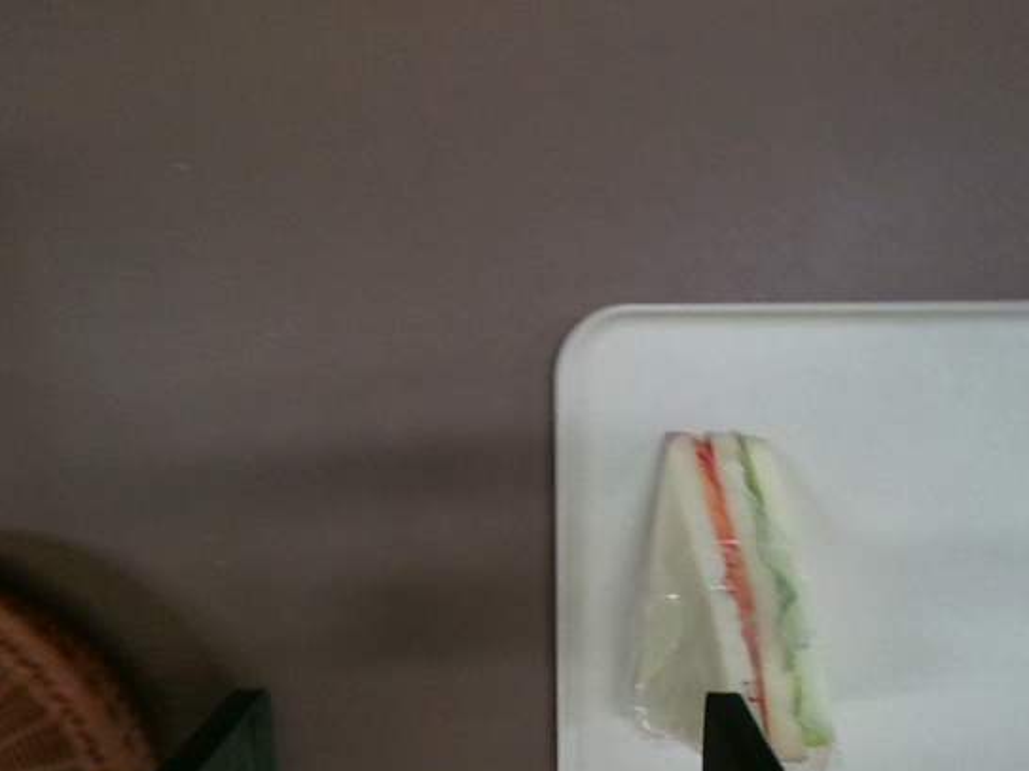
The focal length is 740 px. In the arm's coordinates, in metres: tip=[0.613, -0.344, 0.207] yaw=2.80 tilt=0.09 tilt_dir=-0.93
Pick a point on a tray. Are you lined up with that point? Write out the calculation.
Tray: pixel (1001, 493)
Going straight down, the gripper lands at: (553, 523)
Gap right in the picture ≈ 0.213 m
Gap up in the picture ≈ 0.014 m
Picture right, in the arm's axes = (cos(yaw), sin(yaw)) = (cos(2.80), sin(2.80)) = (-0.942, 0.335)
Picture up, in the arm's axes = (-sin(yaw), cos(yaw)) = (-0.335, -0.942)
Move = gap right × picture right + gap up × picture up = 0.213 × (-0.942, 0.335) + 0.014 × (-0.335, -0.942) = (-0.205, 0.058) m
Goal = tip + move = (0.613, -0.344) + (-0.205, 0.058) = (0.408, -0.286) m
Distance to move = √((-0.205)² + 0.058²) = 0.213 m
Lined up (within 0.02 m)? 0.213 ≥ 0.02, so no
